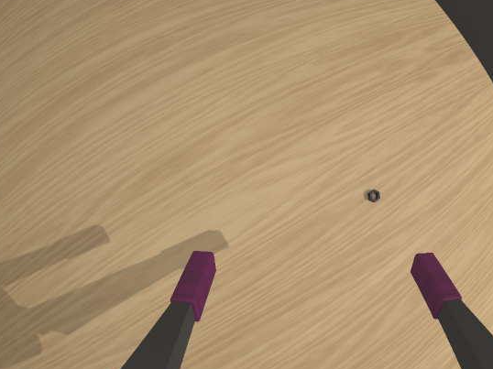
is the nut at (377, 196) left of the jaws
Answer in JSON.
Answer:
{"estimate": false}
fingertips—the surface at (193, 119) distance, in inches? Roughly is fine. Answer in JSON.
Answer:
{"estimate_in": 6}
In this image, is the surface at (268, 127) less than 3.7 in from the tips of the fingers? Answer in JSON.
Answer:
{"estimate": false}
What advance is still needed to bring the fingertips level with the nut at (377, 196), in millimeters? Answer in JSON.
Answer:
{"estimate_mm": 121}
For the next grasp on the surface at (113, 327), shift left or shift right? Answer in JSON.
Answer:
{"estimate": "left"}
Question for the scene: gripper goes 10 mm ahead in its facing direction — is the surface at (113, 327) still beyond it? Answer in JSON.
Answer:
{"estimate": true}
